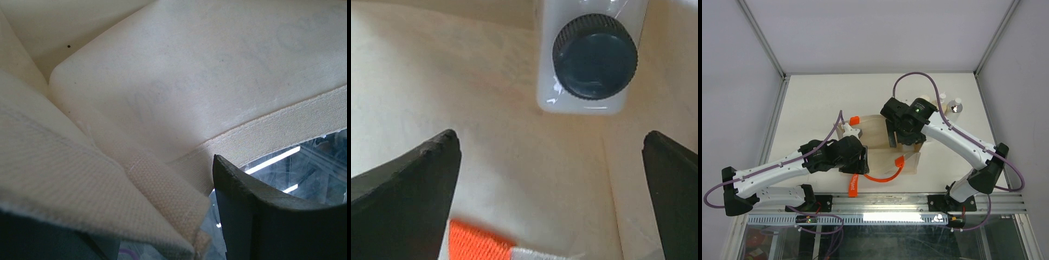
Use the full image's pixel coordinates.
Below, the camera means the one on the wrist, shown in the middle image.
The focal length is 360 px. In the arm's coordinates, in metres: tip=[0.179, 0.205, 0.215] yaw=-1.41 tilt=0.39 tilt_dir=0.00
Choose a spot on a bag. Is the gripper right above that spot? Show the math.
Bag: pixel (370, 76)
Going straight down, the gripper lands at: (548, 104)
Error right in the picture ~ -0.110 m
Error up in the picture ~ -0.010 m, after correcting for the viewing angle (in raw pixels, the point is above the landing spot)
Picture right, in the arm's axes = (cos(yaw), sin(yaw)) = (cos(-1.41), sin(-1.41)) = (0.160, -0.987)
Picture up, in the arm's axes = (-sin(yaw), cos(yaw)) = (0.987, 0.160)
Move = error right * picture right + error up * picture up = -0.110 * (0.160, -0.987) + (-0.010) * (0.987, 0.160) = (-0.027, 0.107) m
Goal = tip + move = (0.179, 0.205) + (-0.027, 0.107) = (0.152, 0.312) m
Length of the move = sqrt((-0.027)**2 + 0.107**2) = 0.110 m
Lined up (within 0.02 m)? 0.110 >= 0.02, so no
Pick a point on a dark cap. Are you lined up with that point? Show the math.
Dark cap: pixel (593, 57)
Going straight down, the gripper lands at: (548, 104)
Error right in the picture ~ 0.017 m
Error up in the picture ~ 0.031 m
Picture right, in the arm's axes = (cos(yaw), sin(yaw)) = (cos(-1.41), sin(-1.41)) = (0.160, -0.987)
Picture up, in the arm's axes = (-sin(yaw), cos(yaw)) = (0.987, 0.160)
Move = error right * picture right + error up * picture up = 0.017 * (0.160, -0.987) + 0.031 * (0.987, 0.160) = (0.033, -0.012) m
Goal = tip + move = (0.179, 0.205) + (0.033, -0.012) = (0.212, 0.193) m
Length of the move = sqrt(0.033**2 + (-0.012)**2) = 0.035 m
Lined up (within 0.02 m)? 0.035 >= 0.02, so no
